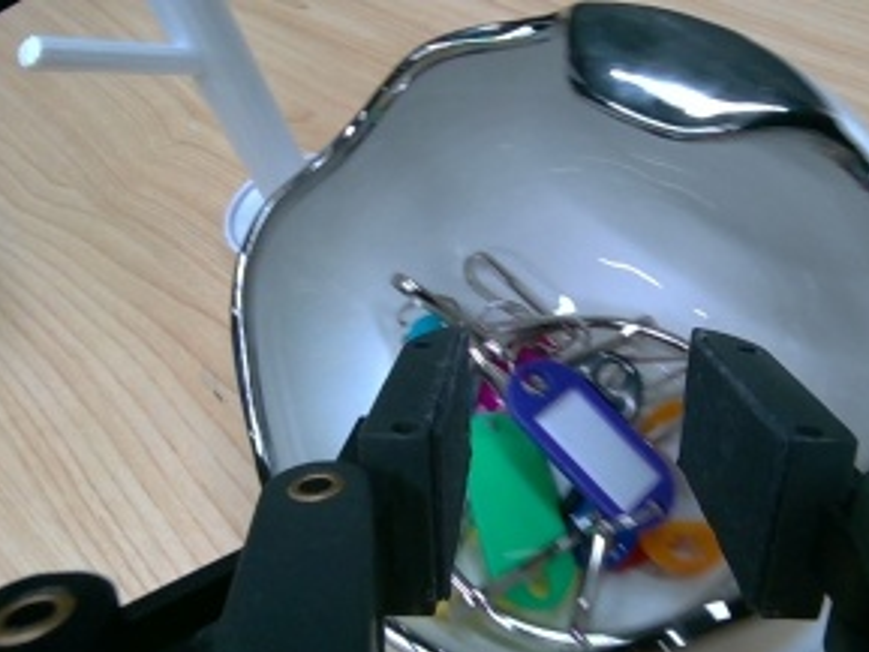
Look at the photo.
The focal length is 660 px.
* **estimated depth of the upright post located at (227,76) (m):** 0.191
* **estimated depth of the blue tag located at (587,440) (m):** 0.146
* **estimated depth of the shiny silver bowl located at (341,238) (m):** 0.156
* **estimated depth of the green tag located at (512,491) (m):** 0.149
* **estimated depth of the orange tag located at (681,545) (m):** 0.148
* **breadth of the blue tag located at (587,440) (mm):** 18
